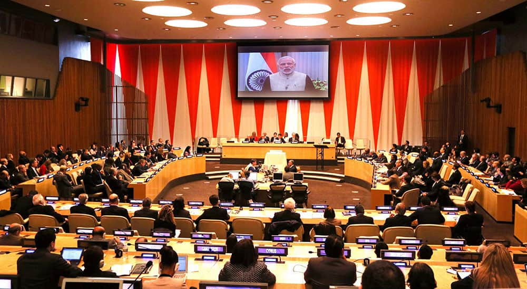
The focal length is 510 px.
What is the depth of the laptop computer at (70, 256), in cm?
535.2
